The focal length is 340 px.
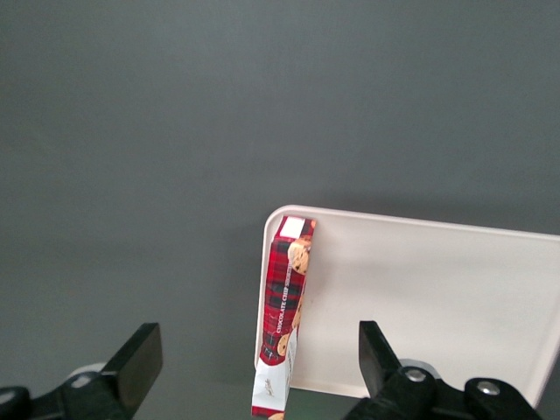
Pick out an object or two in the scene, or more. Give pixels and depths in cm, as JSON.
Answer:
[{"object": "box", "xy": [286, 311], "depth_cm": 32.2}]

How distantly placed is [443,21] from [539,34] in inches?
3.35

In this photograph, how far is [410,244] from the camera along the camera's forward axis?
0.37 metres

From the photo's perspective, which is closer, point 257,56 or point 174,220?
point 257,56

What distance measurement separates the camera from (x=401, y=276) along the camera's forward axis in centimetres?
38.9

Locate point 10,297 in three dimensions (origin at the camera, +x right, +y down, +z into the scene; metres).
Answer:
(-0.355, 0.109, 0.441)

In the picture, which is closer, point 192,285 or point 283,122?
point 283,122

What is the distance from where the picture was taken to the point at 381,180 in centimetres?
35.9

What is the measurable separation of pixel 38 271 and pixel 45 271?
1.1 cm

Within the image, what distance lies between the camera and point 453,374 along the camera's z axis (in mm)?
426

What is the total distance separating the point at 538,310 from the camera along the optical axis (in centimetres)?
39.1

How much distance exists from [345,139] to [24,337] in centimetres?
48.6

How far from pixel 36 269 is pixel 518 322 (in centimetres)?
59.4

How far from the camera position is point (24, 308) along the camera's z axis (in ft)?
1.46

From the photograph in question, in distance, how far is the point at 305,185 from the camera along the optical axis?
0.36 metres

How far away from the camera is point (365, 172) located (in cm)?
35.7

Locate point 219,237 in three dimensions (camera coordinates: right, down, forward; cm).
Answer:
(-7.3, 2.6, 39.2)
